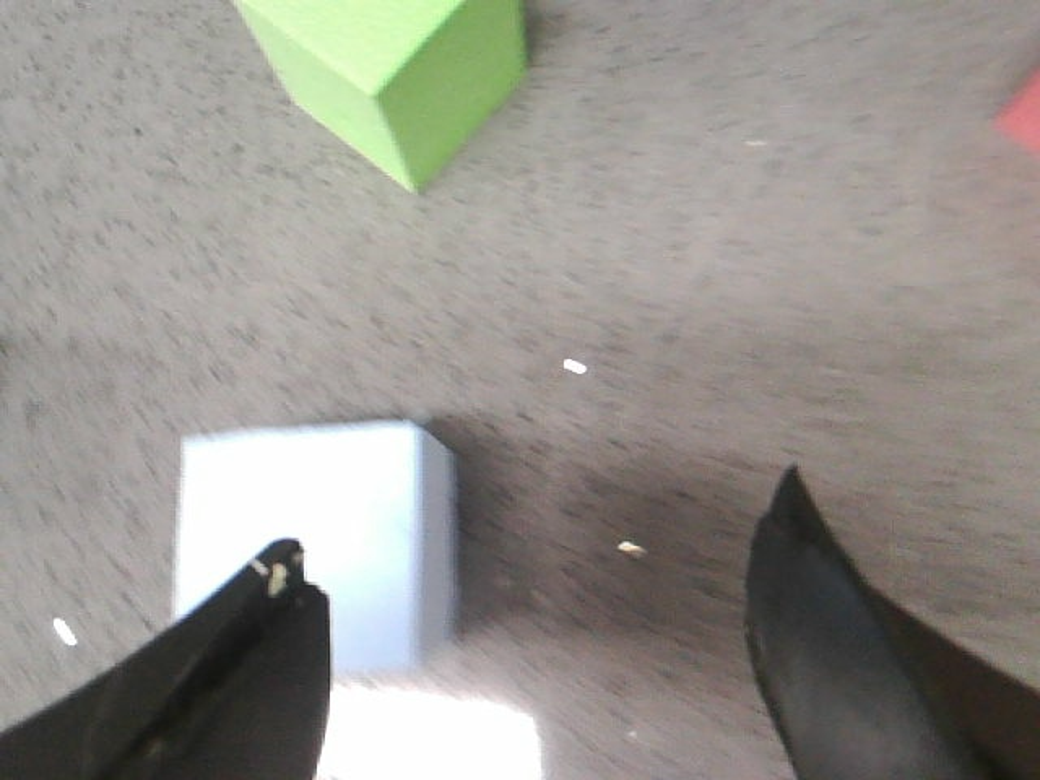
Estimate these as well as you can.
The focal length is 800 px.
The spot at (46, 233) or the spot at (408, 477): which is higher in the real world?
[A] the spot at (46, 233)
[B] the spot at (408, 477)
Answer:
[B] the spot at (408, 477)
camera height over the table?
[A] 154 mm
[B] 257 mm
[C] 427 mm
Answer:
[B] 257 mm
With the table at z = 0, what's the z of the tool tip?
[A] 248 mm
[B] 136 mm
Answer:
[B] 136 mm
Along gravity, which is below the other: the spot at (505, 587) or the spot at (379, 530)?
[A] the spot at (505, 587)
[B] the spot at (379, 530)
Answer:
[A] the spot at (505, 587)
